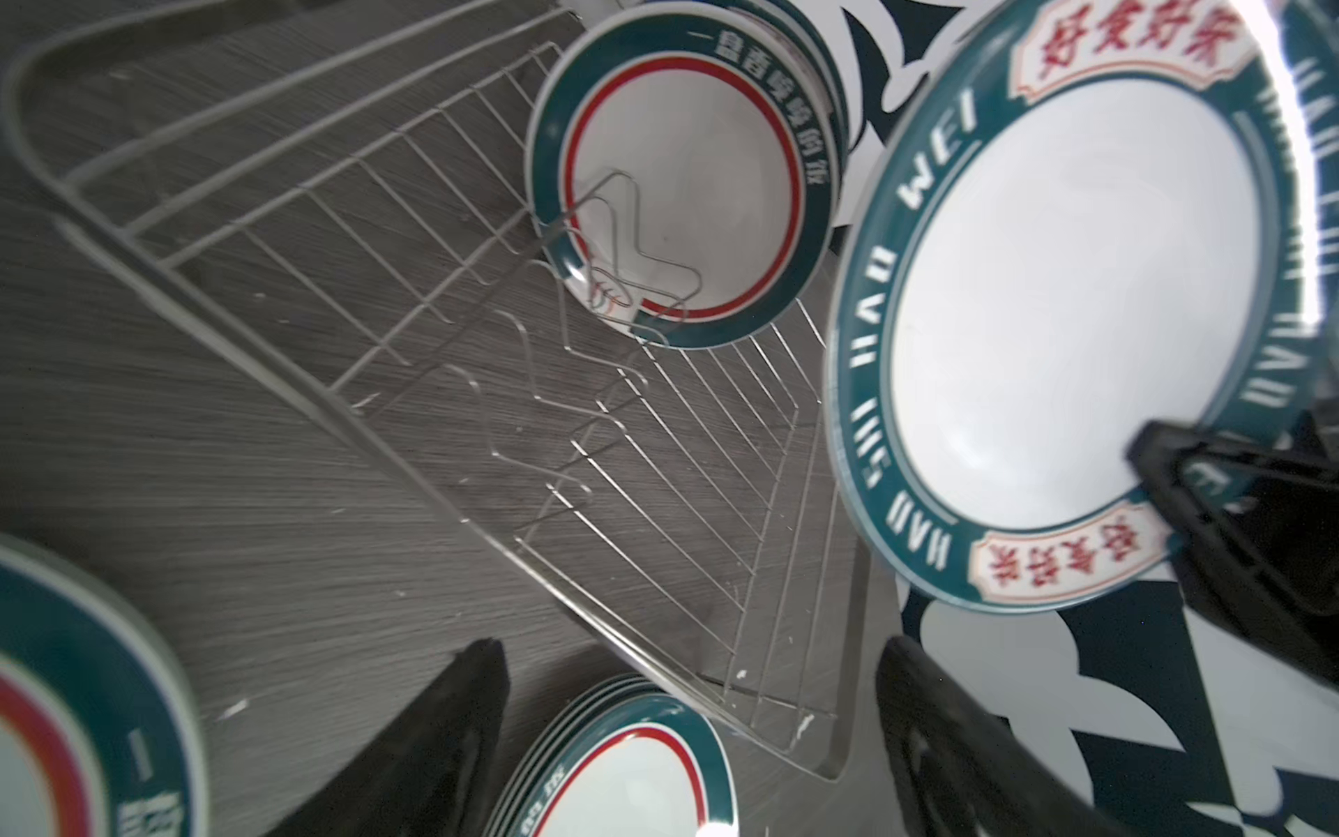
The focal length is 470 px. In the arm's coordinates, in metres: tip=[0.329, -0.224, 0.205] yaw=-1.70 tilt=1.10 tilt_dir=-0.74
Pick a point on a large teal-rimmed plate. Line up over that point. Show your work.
Large teal-rimmed plate: pixel (1051, 305)
Going straight down, the gripper lands at: (368, 627)
Error right in the picture ≈ 0.099 m
Error up in the picture ≈ 0.094 m
Picture right, in the arm's axes = (cos(yaw), sin(yaw)) = (cos(-1.70), sin(-1.70)) = (-0.129, -0.992)
Picture up, in the arm's axes = (-sin(yaw), cos(yaw)) = (0.992, -0.129)
Move = error right · picture right + error up · picture up = 0.099 · (-0.129, -0.992) + 0.094 · (0.992, -0.129) = (0.080, -0.110) m
Goal = tip + move = (0.329, -0.224) + (0.080, -0.110) = (0.409, -0.334) m
Distance to move = √(0.080² + (-0.110)²) = 0.136 m
Lined up to begin with (within 0.02 m)? 0.136 ≥ 0.02, so no
